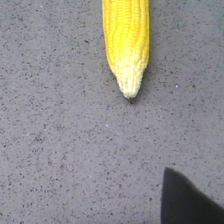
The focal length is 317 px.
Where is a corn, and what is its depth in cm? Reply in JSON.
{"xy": [126, 24], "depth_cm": 31.6}
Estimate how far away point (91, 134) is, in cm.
30.2
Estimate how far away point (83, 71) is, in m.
0.342
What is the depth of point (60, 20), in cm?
38.2
